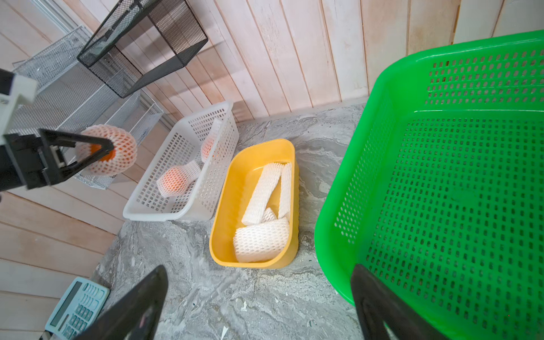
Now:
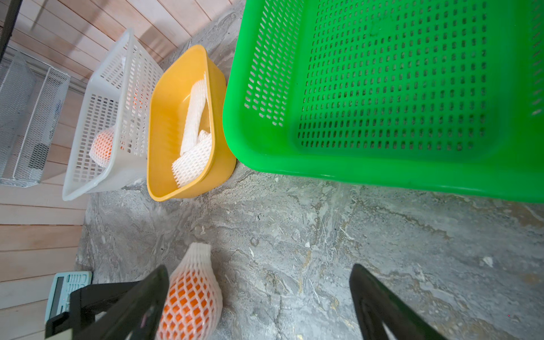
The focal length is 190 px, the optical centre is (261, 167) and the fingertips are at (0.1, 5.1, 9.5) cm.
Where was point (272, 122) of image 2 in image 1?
[348, 239]
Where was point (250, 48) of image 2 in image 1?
[348, 178]
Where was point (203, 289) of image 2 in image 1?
out of view
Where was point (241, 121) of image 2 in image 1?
[329, 235]
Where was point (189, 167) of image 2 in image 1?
[252, 241]
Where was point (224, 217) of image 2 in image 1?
[272, 304]
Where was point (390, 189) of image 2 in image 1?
out of view
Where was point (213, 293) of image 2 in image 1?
out of view
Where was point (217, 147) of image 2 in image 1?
[291, 240]
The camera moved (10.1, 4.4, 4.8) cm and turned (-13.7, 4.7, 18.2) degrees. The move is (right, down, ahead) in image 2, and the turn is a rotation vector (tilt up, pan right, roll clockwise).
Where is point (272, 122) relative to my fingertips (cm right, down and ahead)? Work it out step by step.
In image 1: (348, 239)
Lens distortion: small
With the camera's turn undone = (348, 239) rotated by (13.7, -4.7, -18.2) degrees = (337, 164)
Disparity in x = 337 − 272 = 65 px
Pixels from centre = 337 − 261 = 76 px
Depth = (focal length × move right − pixels from centre × move ahead) / disparity = (190 × 10.1 − 76 × 4.8) / 65 = (1919 − 364.8) / 65 = 1554.2 / 65 = 23.9 cm
Right of the camera ≈ 1.5 cm
Down from the camera ≈ -5.4 cm
From the fingertips = (right, down, depth) − fingertips = (1.5, -5.4, 23.9) − (0.1, 5.1, 9.5) = (1.4, -10.5, 14.4) cm
Between the fingers? no
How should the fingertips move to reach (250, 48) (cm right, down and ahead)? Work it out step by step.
In image 1: (348, 178)
Lens distortion: small
With the camera's turn undone = (348, 178) rotated by (13.7, -4.7, -18.2) degrees = (324, 108)
Disparity in x = 324 − 250 = 74 px
Pixels from centre = 324 − 261 = 63 px
Depth = (focal length × move right − pixels from centre × move ahead) / disparity = (190 × 10.1 − 63 × 4.8) / 74 = (1919 − 302.4) / 74 = 1616.6 / 74 = 21.8 cm
Right of the camera ≈ -1.2 cm
Down from the camera ≈ -12.7 cm
From the fingertips = (right, down, depth) − fingertips = (-1.2, -12.7, 21.8) − (0.1, 5.1, 9.5) = (-1.3, -17.8, 12.3) cm
Between the fingers? no
